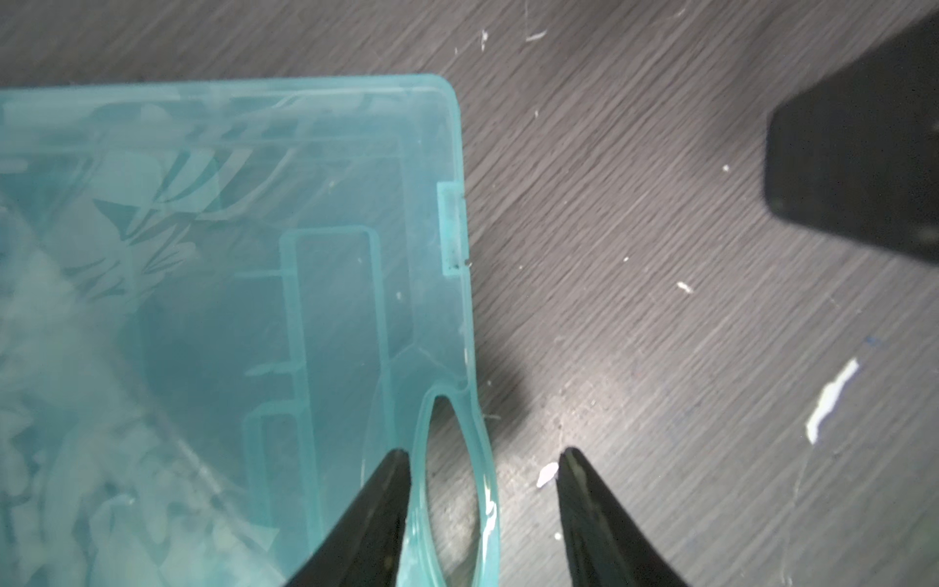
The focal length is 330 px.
Give me the in-plane correction for aiming the gripper at the pale blue tray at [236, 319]. I need it in cm. Round it.
=> left by 8 and up by 3
Along the approach axis only, how far from the fingertips to the pale blue tray in cm? Round it.
=> 3
